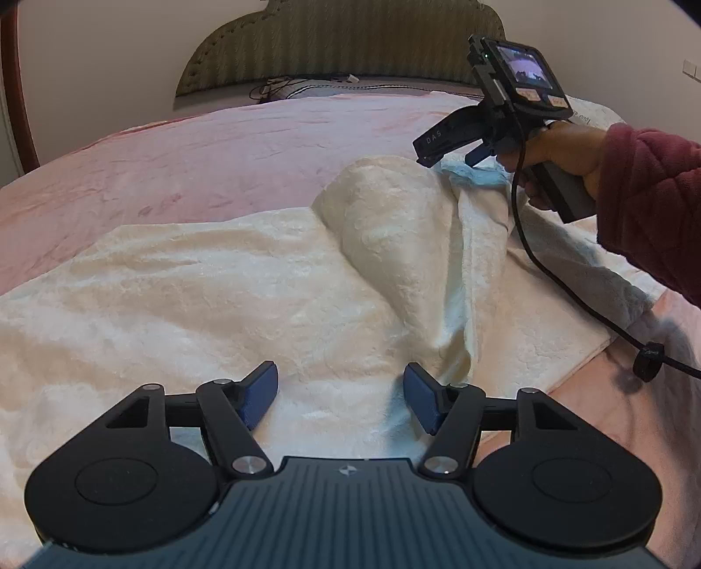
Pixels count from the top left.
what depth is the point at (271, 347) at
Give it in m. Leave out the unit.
0.162
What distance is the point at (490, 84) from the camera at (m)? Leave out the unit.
0.197
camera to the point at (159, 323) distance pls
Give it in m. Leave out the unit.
0.168
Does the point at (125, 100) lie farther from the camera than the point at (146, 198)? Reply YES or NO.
YES
